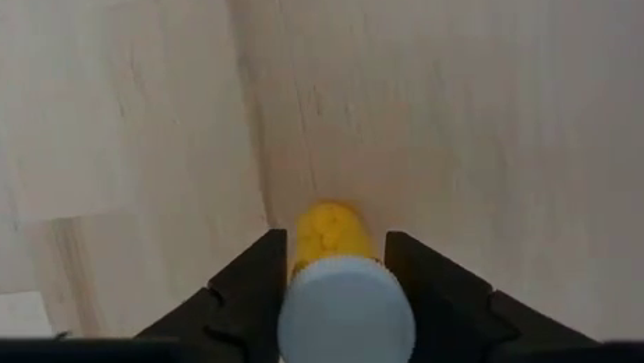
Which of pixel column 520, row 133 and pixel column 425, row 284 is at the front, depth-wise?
pixel column 425, row 284
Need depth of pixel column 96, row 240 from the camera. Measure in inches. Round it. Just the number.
6
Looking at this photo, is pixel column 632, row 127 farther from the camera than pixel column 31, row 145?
No
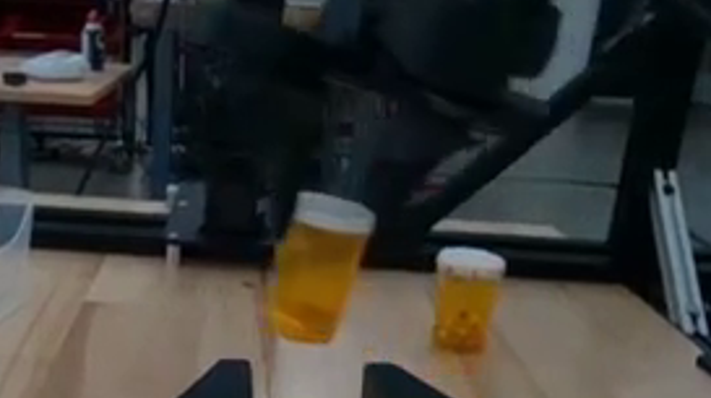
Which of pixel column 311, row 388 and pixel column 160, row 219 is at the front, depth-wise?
pixel column 311, row 388
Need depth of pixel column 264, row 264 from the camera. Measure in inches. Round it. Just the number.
30
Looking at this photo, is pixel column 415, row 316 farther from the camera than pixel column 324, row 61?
Yes
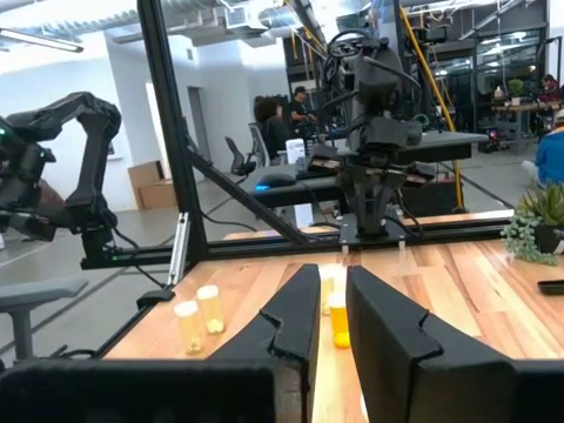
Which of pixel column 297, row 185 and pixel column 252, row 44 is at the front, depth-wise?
pixel column 297, row 185
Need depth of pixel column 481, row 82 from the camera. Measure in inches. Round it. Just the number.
179
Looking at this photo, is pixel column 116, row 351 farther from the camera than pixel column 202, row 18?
No
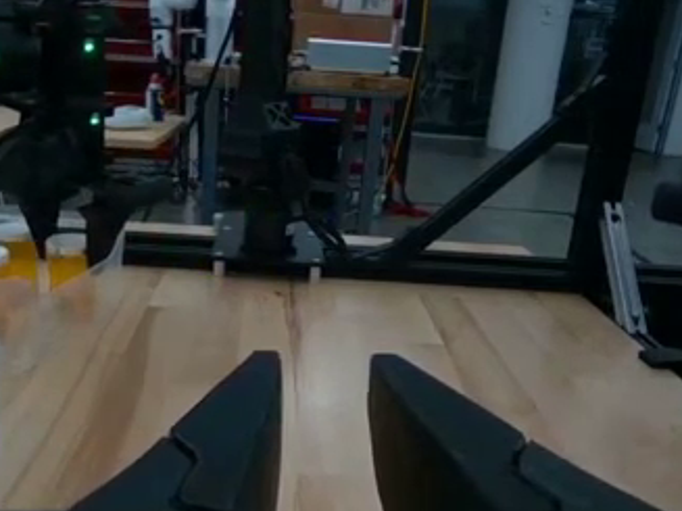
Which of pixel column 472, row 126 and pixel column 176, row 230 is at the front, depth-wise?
pixel column 176, row 230
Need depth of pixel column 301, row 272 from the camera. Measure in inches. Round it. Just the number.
30
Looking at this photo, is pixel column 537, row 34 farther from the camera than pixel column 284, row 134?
Yes
